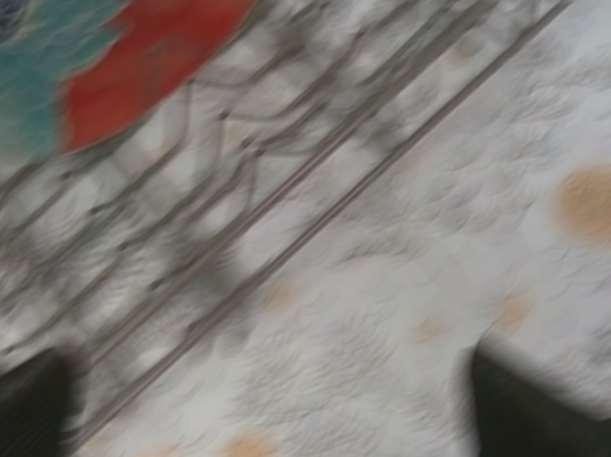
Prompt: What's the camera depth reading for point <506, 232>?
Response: 15.0 inches

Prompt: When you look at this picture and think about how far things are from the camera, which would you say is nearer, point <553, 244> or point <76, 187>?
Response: Point <553, 244>

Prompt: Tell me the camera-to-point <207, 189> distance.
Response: 16.4 inches

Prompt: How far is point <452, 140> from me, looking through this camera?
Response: 15.8 inches

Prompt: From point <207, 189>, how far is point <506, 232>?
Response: 6.2 inches

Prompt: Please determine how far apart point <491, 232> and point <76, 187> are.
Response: 9.0 inches

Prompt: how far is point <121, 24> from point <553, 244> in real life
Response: 9.6 inches

